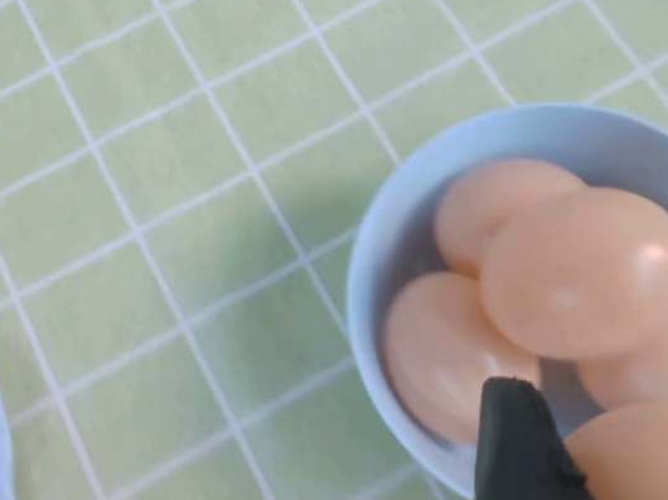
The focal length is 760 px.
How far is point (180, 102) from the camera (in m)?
0.32
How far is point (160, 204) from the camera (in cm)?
30.5
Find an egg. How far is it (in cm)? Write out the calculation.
Location: (444, 348)
Edge pixels: (398, 397), (490, 323)
Span in pixels = √((490 − 398)² + (397 − 323)²) = 118 px
Physical span ≈ 3.6 cm
Distance = focal length × physical span / span in pixels = 760 × 3.6 / 118 = 23.2 cm
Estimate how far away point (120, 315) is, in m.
0.29
